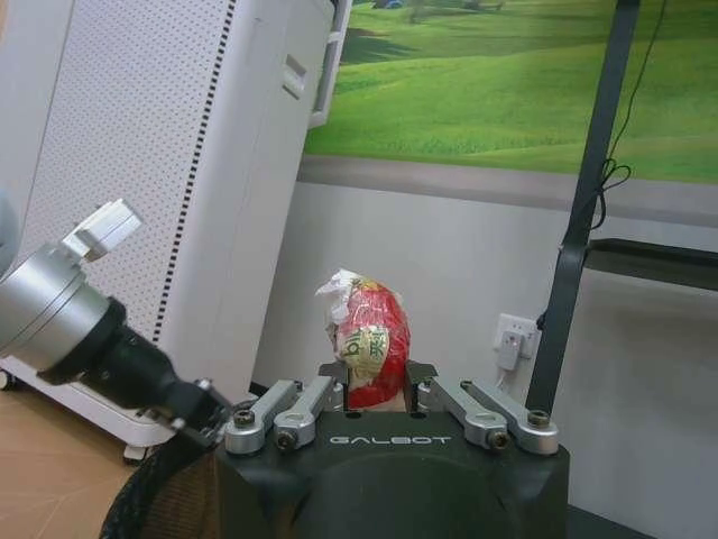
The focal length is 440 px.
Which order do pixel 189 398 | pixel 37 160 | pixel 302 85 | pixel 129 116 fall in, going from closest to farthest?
pixel 189 398 → pixel 129 116 → pixel 302 85 → pixel 37 160

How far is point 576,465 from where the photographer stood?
91.3 centimetres

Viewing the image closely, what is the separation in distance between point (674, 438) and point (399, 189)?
0.816 meters

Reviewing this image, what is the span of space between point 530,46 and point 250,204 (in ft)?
2.541

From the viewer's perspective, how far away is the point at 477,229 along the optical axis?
1071 mm

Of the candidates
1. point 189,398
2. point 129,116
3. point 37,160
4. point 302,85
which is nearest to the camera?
point 189,398

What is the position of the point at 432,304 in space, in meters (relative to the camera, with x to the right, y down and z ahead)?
(0.202, 0.079, 1.108)

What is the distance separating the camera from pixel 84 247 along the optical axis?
1.002 ft

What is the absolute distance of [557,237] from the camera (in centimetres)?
98.5

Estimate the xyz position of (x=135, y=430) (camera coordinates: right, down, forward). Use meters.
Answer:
(-0.401, 0.289, 0.804)

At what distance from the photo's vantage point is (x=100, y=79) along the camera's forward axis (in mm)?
958

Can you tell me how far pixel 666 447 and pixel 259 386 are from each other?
102.3 cm

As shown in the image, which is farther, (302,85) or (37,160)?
(37,160)

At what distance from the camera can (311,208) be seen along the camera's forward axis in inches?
51.51

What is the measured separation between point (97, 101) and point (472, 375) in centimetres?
105.5

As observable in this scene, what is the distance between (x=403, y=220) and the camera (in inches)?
45.94

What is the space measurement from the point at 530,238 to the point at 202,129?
74.1 cm

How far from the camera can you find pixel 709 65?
0.882m

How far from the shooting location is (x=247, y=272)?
95.1cm

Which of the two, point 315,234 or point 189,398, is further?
point 315,234

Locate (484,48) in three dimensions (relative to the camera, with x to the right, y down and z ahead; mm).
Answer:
(335, -573, 1107)

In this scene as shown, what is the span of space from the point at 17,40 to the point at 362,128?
987 mm

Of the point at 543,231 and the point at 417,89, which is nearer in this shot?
the point at 543,231
